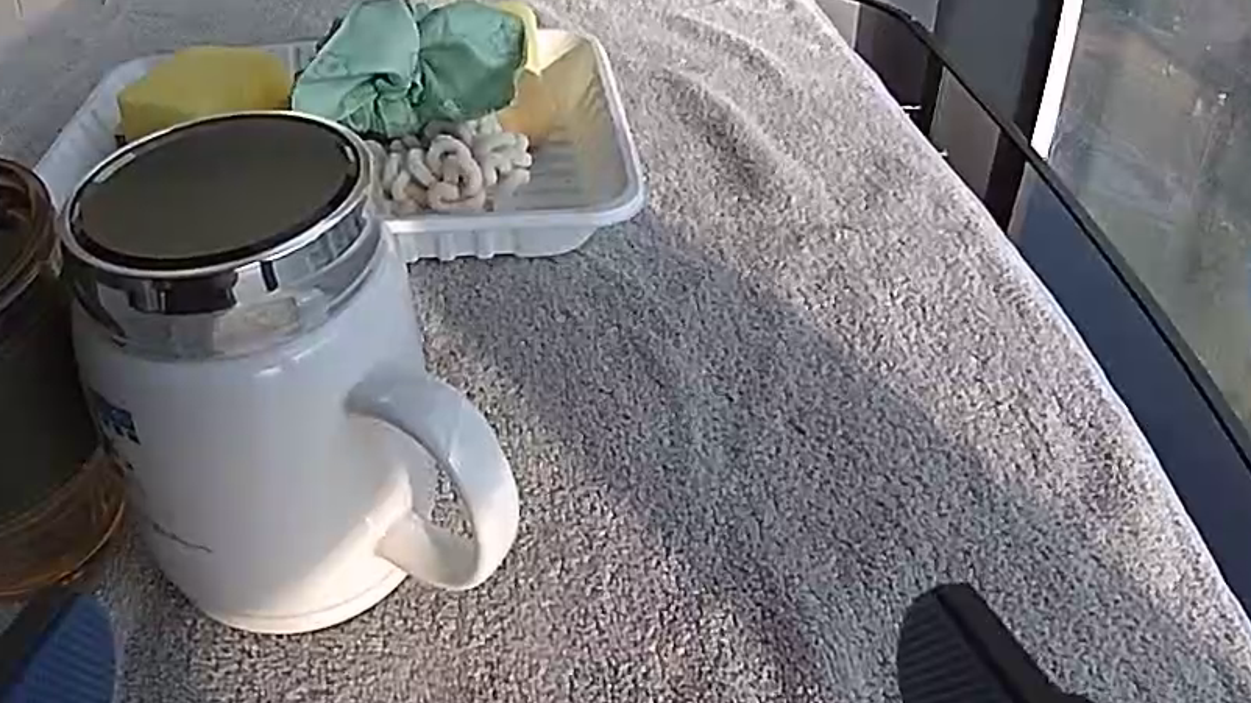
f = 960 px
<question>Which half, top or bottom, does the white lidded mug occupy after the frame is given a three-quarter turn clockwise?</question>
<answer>Bottom.</answer>
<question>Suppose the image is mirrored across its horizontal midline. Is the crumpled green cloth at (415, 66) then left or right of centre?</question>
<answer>Left.</answer>
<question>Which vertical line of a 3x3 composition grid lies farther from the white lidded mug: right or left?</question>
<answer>Right.</answer>
